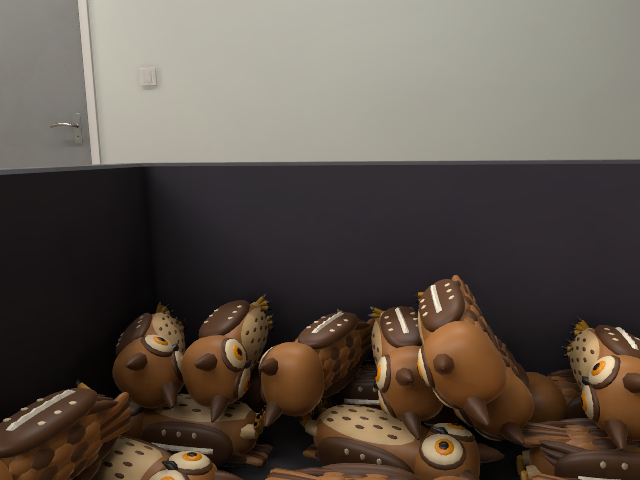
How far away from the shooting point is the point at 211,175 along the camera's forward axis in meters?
0.245

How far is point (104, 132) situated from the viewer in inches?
101.12

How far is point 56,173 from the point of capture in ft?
0.612

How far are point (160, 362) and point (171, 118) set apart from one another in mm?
2481

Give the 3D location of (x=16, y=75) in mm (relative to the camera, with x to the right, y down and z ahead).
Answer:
(-1581, -857, 2619)

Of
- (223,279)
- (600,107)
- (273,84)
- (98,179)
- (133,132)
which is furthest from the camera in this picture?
(133,132)

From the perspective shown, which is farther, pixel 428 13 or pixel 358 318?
pixel 428 13

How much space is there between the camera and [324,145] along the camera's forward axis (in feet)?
7.703

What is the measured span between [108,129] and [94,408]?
2.685 meters

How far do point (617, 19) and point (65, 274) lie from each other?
241.1cm

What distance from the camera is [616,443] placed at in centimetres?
15.3

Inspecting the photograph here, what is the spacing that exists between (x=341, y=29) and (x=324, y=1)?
144 millimetres

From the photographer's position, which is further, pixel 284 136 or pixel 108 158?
pixel 108 158

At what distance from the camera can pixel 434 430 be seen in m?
0.169

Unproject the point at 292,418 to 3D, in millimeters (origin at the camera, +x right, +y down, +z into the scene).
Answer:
(-12, 79, 222)

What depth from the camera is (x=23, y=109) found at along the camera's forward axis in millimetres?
2644

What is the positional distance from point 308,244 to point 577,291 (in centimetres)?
12.3

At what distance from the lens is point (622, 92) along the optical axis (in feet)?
6.755

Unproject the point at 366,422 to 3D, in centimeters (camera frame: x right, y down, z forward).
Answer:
(1.6, 6.4, 17.6)

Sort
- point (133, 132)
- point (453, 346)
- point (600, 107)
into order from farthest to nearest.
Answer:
point (133, 132) → point (600, 107) → point (453, 346)

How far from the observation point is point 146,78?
8.058ft

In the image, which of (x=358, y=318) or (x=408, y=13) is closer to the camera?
(x=358, y=318)

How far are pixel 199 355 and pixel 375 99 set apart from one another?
2.212 m
